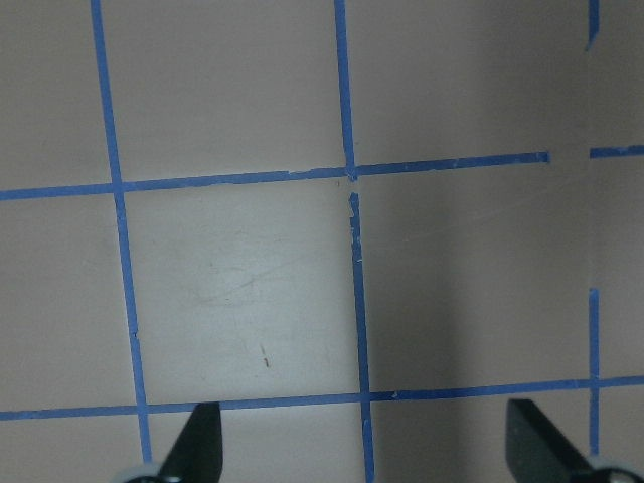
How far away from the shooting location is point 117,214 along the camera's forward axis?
0.477 metres

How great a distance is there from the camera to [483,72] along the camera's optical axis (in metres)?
0.452

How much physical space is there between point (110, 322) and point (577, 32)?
0.549 metres

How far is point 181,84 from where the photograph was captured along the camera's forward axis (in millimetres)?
460

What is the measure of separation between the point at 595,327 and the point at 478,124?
0.790 ft

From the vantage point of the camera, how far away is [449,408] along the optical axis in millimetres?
493

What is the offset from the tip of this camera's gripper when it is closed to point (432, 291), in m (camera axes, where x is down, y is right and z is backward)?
(-0.008, 0.098, -0.318)

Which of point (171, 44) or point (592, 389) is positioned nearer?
point (171, 44)

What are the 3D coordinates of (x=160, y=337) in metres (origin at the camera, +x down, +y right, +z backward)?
(0.099, -0.173, -0.491)

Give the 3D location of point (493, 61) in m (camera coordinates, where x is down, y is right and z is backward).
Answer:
(-0.176, 0.163, -0.451)

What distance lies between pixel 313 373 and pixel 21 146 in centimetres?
37.8

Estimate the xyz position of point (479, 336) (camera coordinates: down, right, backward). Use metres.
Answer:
(0.096, 0.160, -0.483)

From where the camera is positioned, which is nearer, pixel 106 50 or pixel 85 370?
pixel 106 50

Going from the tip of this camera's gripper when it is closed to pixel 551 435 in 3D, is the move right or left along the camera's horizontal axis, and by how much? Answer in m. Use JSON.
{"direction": "right", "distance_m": 0.046}

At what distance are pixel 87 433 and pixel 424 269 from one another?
403mm

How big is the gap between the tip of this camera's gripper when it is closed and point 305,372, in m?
0.343

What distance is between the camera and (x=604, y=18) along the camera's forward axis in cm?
44.3

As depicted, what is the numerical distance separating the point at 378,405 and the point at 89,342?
31.4 centimetres

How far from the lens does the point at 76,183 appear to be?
47.4cm

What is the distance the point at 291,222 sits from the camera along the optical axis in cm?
47.4

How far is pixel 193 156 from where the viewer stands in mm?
468

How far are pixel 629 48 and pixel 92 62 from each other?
52.3cm

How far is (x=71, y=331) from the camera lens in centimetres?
49.2

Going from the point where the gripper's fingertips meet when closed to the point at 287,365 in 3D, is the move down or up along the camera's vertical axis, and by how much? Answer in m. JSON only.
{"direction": "down", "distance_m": 0.071}

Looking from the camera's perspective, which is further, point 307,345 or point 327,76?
point 307,345
